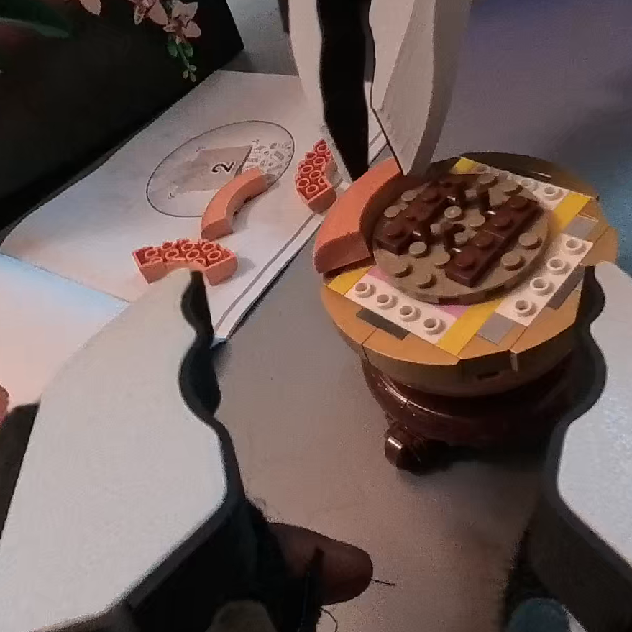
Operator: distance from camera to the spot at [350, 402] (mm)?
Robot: From the lens, the spot at [350, 402] is about 212 mm away.
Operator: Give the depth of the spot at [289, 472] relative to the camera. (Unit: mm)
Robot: The spot at [289, 472] is at a depth of 202 mm.
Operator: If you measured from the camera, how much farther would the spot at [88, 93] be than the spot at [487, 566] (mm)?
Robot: The distance from the camera to the spot at [88, 93] exceeds that to the spot at [487, 566] by 212 mm.
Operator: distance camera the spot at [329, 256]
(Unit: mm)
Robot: From where the picture was taken, the spot at [329, 256] is about 165 mm away.
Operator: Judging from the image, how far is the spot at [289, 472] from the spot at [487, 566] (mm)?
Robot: A straight line from the spot at [289, 472] to the spot at [487, 566] would be 72 mm long.
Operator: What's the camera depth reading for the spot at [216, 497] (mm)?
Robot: The z-distance from the camera to the spot at [216, 497] is 76 mm.
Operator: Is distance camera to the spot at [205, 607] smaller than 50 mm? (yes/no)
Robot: No
